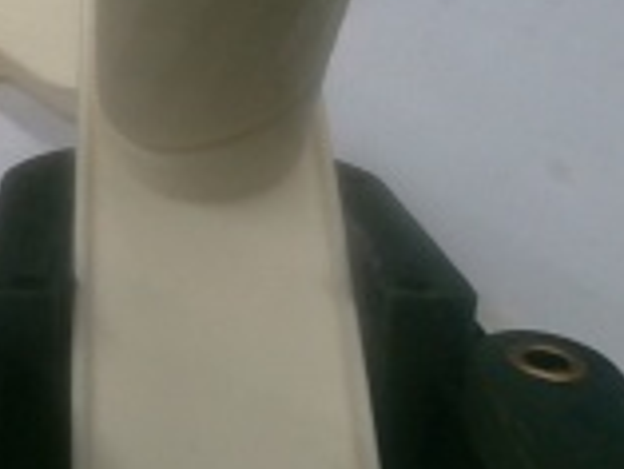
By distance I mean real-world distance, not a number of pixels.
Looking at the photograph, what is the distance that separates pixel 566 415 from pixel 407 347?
0.016 m

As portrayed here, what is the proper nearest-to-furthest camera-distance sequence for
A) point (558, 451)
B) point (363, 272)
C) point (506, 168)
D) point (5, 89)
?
point (558, 451) → point (363, 272) → point (506, 168) → point (5, 89)

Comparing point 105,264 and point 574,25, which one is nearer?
point 105,264

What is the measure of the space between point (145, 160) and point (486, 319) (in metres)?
0.152

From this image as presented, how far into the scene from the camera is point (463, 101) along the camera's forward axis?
0.922ft

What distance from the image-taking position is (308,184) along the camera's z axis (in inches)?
3.73

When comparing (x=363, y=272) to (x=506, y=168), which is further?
(x=506, y=168)

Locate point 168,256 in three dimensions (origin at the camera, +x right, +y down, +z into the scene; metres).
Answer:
(-0.014, 0.002, 0.087)

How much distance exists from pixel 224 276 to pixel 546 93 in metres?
0.214

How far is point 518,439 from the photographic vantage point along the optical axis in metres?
0.068

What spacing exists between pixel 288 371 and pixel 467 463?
0.66 inches

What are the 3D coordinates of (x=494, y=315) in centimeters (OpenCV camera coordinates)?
(4.3, 2.0, 22.9)

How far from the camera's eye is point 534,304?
0.231 metres

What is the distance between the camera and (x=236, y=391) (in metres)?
0.080

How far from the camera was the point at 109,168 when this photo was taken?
0.300ft

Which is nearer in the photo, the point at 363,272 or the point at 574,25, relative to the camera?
the point at 363,272

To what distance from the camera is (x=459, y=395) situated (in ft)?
0.274

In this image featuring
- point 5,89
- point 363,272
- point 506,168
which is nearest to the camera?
point 363,272

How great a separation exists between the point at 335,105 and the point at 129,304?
0.206 metres

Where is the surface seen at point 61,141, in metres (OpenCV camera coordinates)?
(-0.083, -0.031, 0.278)

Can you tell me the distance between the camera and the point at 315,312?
86 millimetres

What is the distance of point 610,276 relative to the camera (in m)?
0.236

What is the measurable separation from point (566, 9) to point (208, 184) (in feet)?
0.799
